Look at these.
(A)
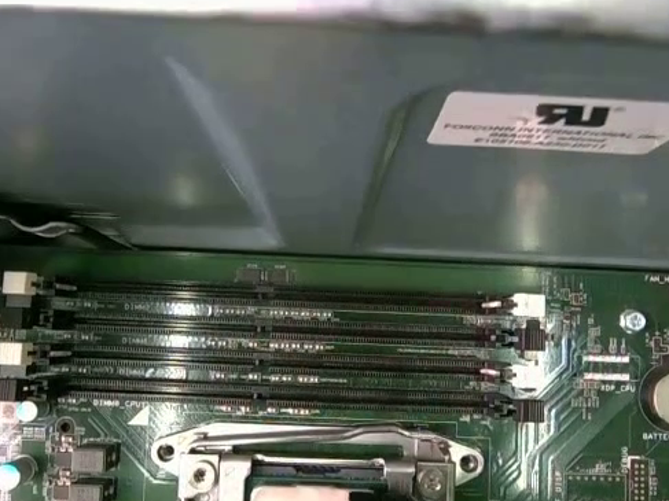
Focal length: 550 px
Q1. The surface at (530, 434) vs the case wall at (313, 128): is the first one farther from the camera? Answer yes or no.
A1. yes

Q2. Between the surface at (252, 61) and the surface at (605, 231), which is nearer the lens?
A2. The surface at (252, 61).

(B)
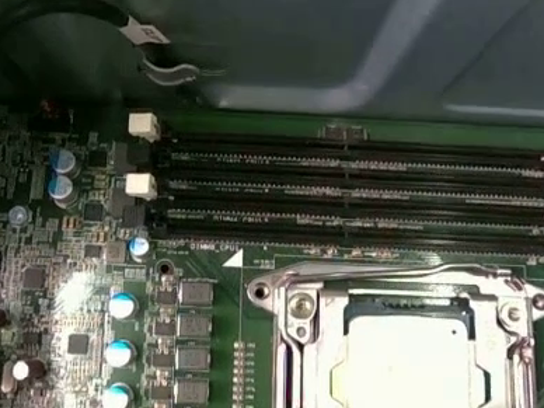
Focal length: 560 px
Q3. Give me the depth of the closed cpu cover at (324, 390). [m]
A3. Roughly 0.171 m from the viewpoint.

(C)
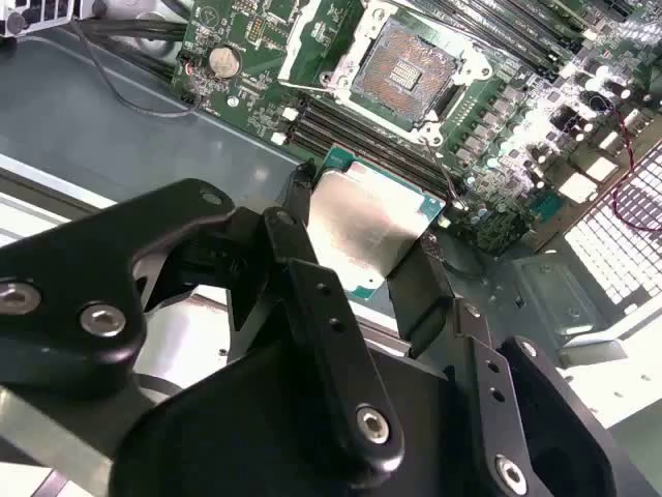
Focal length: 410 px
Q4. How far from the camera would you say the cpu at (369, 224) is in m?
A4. Estimated at 0.149 m.

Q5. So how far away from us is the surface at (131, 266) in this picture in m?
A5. Close to 0.074 m.

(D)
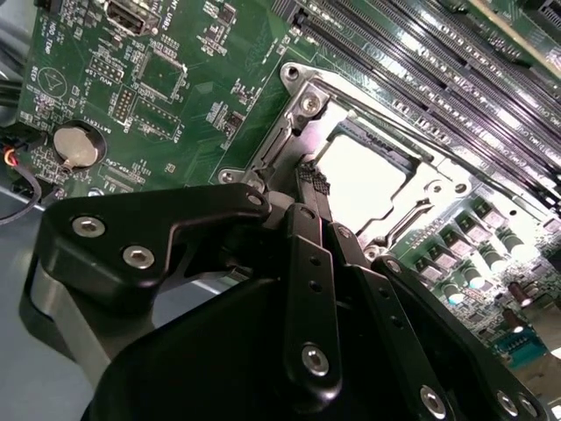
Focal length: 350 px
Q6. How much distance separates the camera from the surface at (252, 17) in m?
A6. The surface at (252, 17) sits about 0.130 m away.

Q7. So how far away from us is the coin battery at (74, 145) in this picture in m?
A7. The depth is 0.155 m.

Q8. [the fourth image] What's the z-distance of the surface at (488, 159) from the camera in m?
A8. 0.152 m, roughly.

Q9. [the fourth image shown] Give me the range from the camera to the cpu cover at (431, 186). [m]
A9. Its depth is about 0.156 m.

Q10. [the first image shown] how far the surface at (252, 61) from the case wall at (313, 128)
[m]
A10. Roughly 0.017 m.

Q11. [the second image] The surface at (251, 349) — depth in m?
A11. Approximately 0.177 m.

